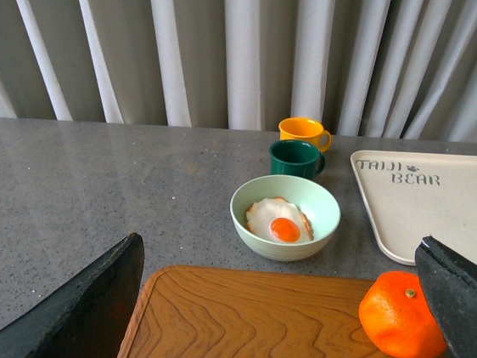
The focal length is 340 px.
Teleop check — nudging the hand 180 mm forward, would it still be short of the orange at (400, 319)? no
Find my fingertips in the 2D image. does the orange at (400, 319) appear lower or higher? lower
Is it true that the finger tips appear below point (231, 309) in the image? no
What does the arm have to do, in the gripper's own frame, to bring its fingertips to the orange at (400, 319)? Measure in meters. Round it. 0.11 m to the right; 0.17 m down; 0.10 m forward
